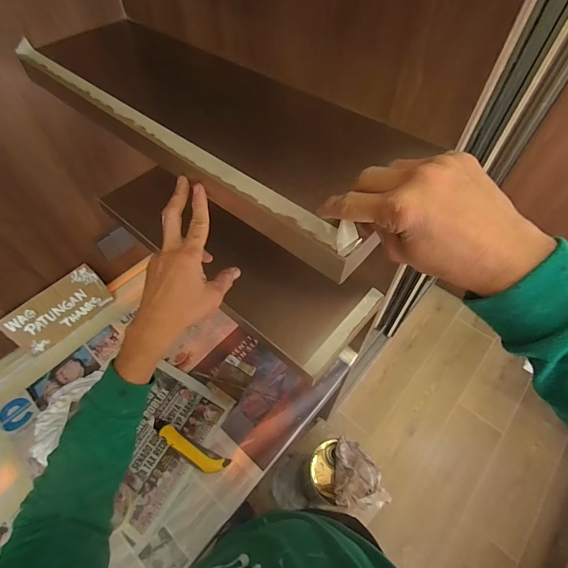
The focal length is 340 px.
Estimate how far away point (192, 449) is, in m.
0.670
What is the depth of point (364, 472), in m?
0.869
